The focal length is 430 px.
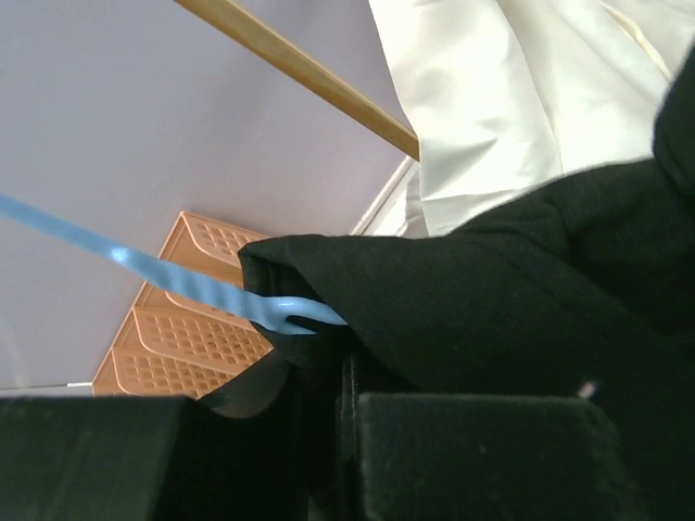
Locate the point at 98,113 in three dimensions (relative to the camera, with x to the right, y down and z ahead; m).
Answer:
(-0.259, -0.157, 0.431)

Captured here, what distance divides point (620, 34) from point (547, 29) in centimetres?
6.7

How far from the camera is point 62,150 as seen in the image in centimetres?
43.5

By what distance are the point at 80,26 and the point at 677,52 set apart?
0.500 m

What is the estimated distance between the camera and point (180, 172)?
515mm

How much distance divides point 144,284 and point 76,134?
8.55 inches

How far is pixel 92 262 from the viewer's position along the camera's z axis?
53.3 centimetres

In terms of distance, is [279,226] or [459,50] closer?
[459,50]

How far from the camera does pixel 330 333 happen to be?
11.1cm

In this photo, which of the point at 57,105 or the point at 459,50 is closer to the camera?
the point at 459,50

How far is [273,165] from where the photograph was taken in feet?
1.874

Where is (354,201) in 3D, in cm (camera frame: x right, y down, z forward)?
(0.5, -10.4, 68.0)

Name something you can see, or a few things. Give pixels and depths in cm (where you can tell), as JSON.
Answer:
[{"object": "wooden pole", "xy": [304, 72], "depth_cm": 28.4}, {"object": "hanger wire", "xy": [162, 277]}]

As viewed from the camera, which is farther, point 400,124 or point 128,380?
point 128,380

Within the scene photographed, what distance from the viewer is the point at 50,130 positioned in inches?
16.43

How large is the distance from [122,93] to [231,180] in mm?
161

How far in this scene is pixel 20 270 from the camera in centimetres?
49.3

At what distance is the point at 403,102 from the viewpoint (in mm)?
374
